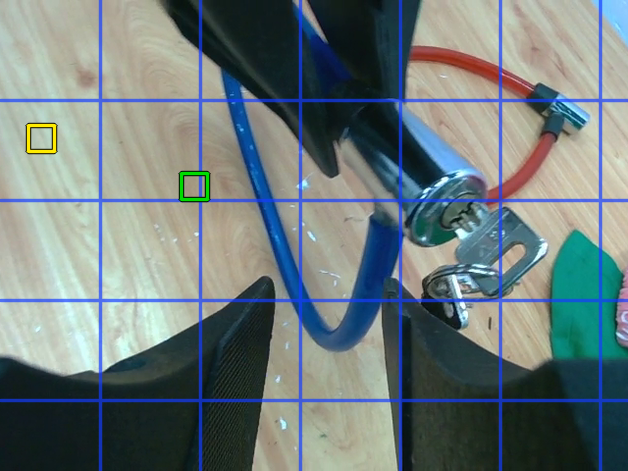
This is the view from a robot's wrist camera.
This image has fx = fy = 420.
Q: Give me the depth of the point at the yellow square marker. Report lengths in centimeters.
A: 29.2 cm
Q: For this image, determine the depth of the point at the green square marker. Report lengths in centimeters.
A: 30.3 cm
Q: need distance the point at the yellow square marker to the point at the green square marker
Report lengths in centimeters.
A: 10.2 cm
